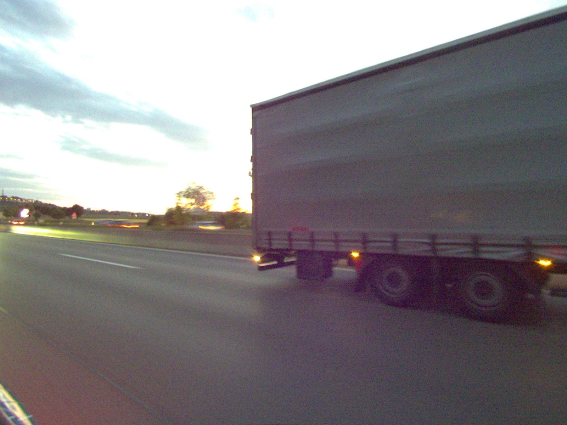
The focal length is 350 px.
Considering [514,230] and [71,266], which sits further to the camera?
[71,266]

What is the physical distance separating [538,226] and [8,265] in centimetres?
1379

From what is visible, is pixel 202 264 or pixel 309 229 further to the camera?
pixel 202 264

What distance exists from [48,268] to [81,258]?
2.73 m

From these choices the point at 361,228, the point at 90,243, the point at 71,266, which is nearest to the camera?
the point at 361,228

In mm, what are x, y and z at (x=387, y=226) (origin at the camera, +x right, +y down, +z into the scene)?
(1701, 223, 5817)

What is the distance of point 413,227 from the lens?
556cm

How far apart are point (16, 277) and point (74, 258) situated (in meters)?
4.40

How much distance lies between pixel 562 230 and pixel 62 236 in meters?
29.7

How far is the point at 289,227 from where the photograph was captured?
7118mm

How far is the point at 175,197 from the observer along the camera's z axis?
5813 cm

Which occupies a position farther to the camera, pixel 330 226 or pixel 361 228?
pixel 330 226

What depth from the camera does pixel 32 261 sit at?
12340mm

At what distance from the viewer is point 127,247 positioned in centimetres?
1809

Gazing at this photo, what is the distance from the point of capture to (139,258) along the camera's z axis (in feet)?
42.6

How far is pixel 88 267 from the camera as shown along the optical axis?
35.2ft

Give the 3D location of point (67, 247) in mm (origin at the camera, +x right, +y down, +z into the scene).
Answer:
(-11501, 1789, 18616)

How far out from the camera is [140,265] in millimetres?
11086

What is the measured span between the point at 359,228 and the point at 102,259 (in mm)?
10508

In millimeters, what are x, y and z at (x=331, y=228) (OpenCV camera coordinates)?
(873, 283, 6478)

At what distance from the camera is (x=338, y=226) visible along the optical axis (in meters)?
6.40

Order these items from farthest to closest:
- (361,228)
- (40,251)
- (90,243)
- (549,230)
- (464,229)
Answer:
(90,243)
(40,251)
(361,228)
(464,229)
(549,230)

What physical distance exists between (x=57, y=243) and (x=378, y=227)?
72.8ft
